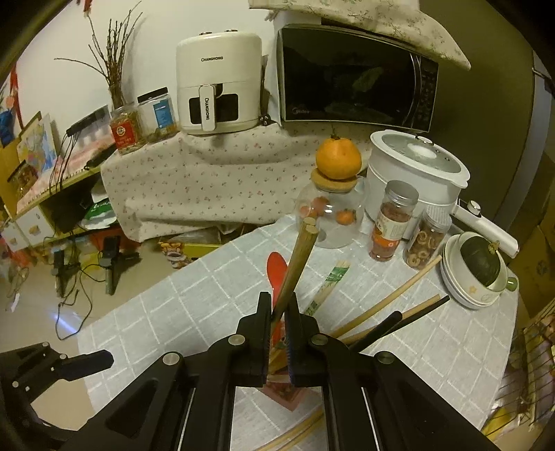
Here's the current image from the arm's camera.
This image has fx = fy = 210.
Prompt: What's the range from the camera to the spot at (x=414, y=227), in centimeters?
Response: 38.2 cm

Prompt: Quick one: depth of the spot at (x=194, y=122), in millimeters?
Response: 516 mm

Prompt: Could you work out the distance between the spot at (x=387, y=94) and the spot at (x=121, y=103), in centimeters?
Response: 103.0 cm

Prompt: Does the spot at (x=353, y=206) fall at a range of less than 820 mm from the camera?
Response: yep

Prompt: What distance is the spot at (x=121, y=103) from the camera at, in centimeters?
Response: 59.8 cm

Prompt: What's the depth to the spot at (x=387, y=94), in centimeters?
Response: 42.9 cm

